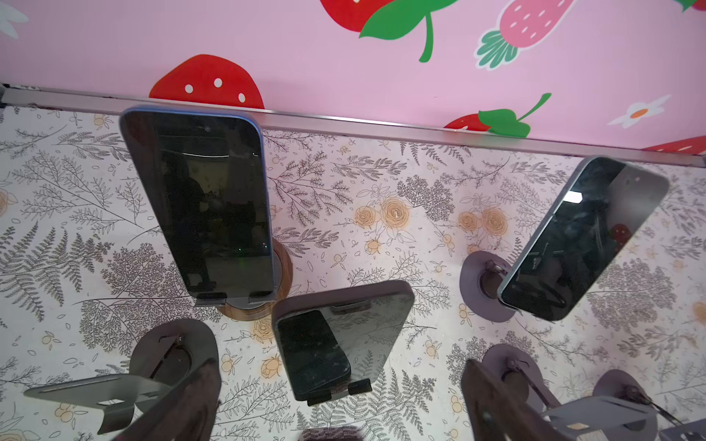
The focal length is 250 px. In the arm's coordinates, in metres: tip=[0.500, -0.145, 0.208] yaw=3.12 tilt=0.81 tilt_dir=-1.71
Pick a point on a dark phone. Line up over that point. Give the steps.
Dark phone: at (317, 365)
Spot straight below the gripper: (329, 356)
Gap right in the picture: about -0.007 m
Gap up in the picture: about -0.006 m
Picture right, in the arm's axes = (cos(yaw), sin(yaw)) = (cos(3.12), sin(3.12)) = (-1.000, 0.022)
Picture up, in the arm's axes = (-sin(yaw), cos(yaw)) = (-0.022, -1.000)
Move = gap right * picture right + gap up * picture up = -0.007 * (-1.000, 0.022) + (-0.006) * (-0.022, -1.000) = (0.007, 0.006) m
New position = tip + move = (0.500, -0.145) + (0.007, 0.006) = (0.507, -0.139) m
Length of the move = sqrt(0.007^2 + 0.006^2) = 0.009 m
Lined up before the move (within 0.02 m)? 0.009 < 0.02, so yes
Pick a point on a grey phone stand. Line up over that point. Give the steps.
Grey phone stand: at (175, 348)
Spot straight below the gripper: (329, 356)
Gap right in the picture: about -0.146 m
Gap up in the picture: about -0.003 m
Picture right, in the arm's axes = (cos(yaw), sin(yaw)) = (cos(3.12), sin(3.12)) = (-1.000, 0.022)
Picture up, in the arm's axes = (-sin(yaw), cos(yaw)) = (-0.022, -1.000)
Move = gap right * picture right + gap up * picture up = -0.146 * (-1.000, 0.022) + (-0.003) * (-0.022, -1.000) = (0.146, 0.000) m
New position = tip + move = (0.500, -0.145) + (0.146, 0.000) = (0.646, -0.145) m
Length of the move = sqrt(0.146^2 + 0.000^2) = 0.146 m
Lined up before the move (within 0.02 m)? 0.146 >= 0.02, so no
